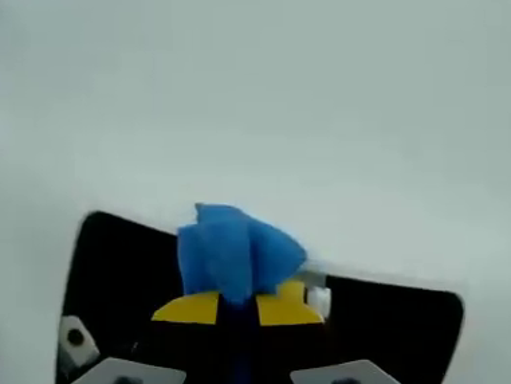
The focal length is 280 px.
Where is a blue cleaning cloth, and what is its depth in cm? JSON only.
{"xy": [232, 253], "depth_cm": 11.0}
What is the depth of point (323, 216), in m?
0.140
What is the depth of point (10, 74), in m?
0.240
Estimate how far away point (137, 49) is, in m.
0.200
